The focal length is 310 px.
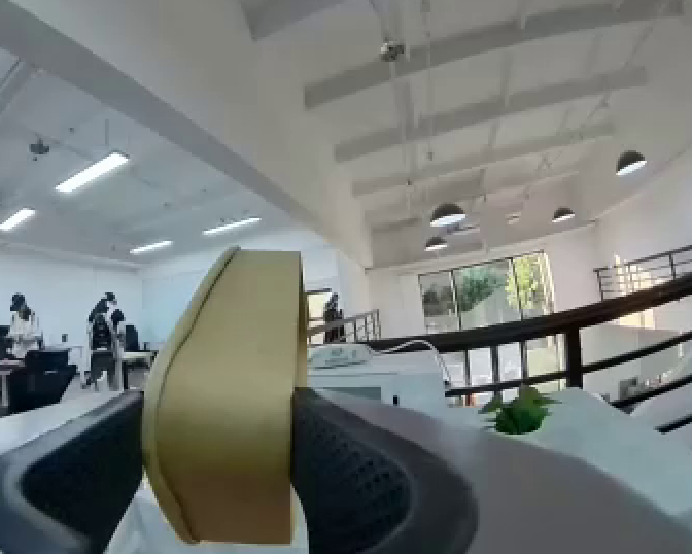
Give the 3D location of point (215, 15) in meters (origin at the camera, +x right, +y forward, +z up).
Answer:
(-0.788, 1.664, 1.906)

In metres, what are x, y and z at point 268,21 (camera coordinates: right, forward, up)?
(-0.496, 2.165, 2.218)

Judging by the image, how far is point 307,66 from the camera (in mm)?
3085

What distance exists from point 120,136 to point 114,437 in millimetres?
4438

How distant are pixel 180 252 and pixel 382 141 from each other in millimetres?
4516

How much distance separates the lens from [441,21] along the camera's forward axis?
9.295ft

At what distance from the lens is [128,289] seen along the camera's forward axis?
554.2cm

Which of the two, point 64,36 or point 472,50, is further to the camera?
point 472,50

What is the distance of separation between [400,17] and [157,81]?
2708mm

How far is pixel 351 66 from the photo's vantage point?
10.751 ft

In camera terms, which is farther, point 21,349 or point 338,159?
point 338,159

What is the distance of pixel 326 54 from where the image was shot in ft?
9.778

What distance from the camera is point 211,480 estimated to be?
83 mm

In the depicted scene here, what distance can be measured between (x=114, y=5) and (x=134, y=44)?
0.211 metres

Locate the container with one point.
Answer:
[231,392]

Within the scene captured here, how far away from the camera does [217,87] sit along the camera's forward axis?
161.7cm

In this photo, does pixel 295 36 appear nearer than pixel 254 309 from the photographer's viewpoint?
No

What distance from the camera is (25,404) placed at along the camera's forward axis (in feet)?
4.166
